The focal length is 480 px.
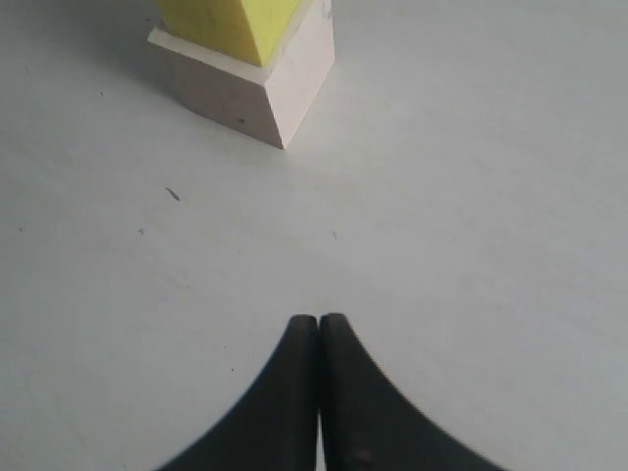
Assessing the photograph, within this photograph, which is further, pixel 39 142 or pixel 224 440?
pixel 39 142

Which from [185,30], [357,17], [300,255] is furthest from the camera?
[357,17]

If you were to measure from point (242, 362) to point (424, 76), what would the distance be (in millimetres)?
233

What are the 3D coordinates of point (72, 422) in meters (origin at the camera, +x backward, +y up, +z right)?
(-0.297, -0.125, -0.146)

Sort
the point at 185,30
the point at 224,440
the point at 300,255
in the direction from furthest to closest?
1. the point at 300,255
2. the point at 185,30
3. the point at 224,440

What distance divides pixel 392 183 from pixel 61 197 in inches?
9.20

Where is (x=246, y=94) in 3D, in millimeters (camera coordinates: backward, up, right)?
(-286, 72, -39)

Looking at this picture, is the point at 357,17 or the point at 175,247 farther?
the point at 357,17

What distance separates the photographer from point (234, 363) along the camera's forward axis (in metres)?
0.299

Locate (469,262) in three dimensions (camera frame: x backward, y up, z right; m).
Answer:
(-0.305, -0.028, 0.098)

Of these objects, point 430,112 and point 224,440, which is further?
point 430,112

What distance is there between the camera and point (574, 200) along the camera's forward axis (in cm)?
31.1

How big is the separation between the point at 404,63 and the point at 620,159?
15.7 cm

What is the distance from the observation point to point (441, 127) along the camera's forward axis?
336 mm

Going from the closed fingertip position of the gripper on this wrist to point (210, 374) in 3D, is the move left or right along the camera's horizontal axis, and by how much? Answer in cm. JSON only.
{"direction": "left", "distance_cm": 6.4}

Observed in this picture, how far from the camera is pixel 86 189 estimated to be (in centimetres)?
34.6

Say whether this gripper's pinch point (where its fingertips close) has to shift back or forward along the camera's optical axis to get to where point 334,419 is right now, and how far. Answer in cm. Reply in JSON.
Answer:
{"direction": "back", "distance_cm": 4.3}

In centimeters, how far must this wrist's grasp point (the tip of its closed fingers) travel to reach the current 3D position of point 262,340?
18.9

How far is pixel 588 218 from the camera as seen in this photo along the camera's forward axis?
1.007 ft

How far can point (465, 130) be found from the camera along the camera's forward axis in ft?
1.094

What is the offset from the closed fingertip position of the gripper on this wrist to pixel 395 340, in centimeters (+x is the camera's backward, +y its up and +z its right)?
(-17.4, -4.1, 4.9)

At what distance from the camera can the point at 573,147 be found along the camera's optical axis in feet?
1.058

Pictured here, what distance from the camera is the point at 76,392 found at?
0.302 m

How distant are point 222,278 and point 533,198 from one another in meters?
0.208

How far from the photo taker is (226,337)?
0.304 metres

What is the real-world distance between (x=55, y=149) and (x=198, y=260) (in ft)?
0.469

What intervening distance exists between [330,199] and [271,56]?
0.336 feet
